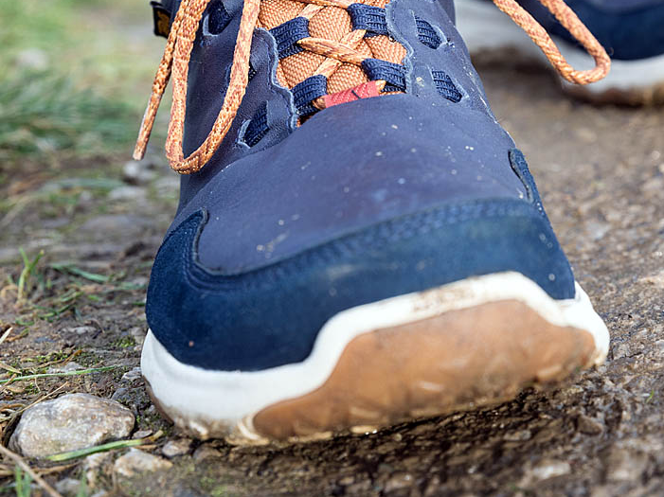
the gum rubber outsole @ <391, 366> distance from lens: 308mm
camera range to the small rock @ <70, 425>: 351mm
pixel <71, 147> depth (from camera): 584mm
